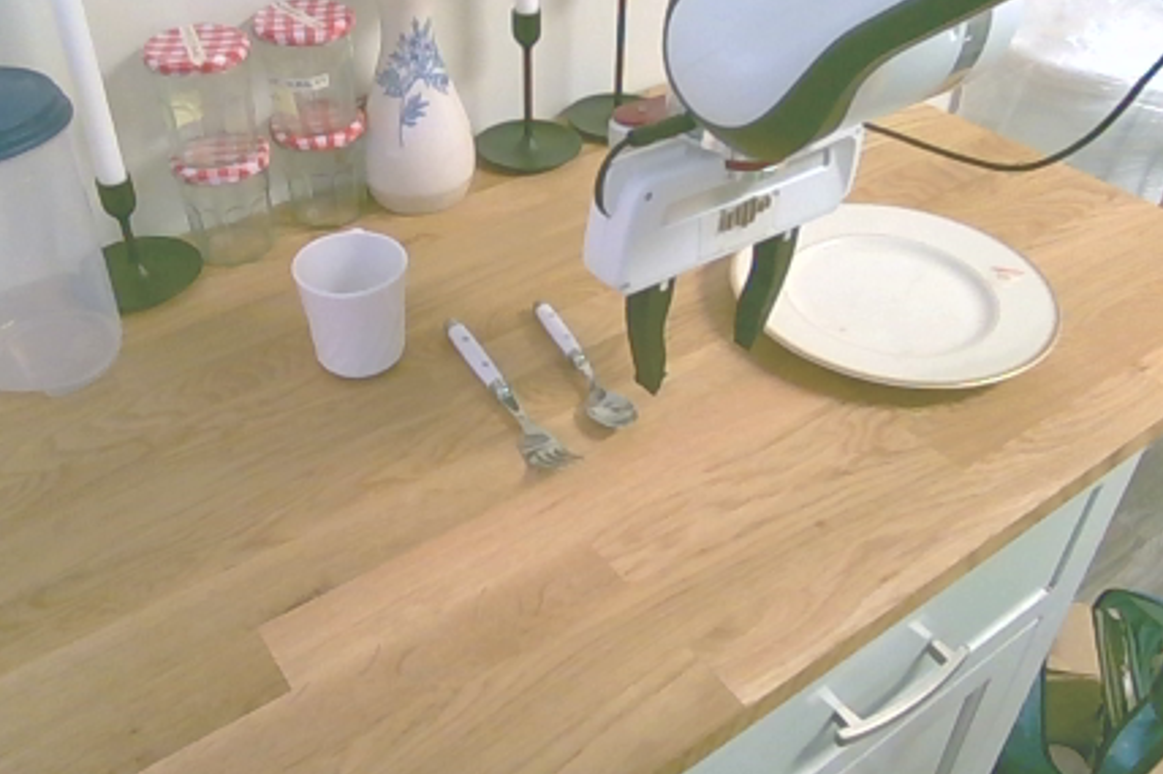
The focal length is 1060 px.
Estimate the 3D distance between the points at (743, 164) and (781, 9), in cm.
18.9
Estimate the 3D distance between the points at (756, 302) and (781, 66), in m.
0.307
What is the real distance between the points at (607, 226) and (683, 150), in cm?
6.2
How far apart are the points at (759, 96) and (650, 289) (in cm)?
21.1
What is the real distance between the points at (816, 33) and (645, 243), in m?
0.202
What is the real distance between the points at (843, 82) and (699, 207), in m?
0.200
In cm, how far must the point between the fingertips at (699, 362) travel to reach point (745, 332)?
4.1
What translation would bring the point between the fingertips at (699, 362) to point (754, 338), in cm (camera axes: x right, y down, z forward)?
3.8, -1.7, 0.6
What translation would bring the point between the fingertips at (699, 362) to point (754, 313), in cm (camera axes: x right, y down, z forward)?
3.7, -3.3, -0.2
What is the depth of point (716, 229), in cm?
63.2
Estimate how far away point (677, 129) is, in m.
0.590
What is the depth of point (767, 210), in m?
0.652
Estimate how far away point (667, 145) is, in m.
0.593
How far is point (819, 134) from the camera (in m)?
0.444
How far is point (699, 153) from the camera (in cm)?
59.9
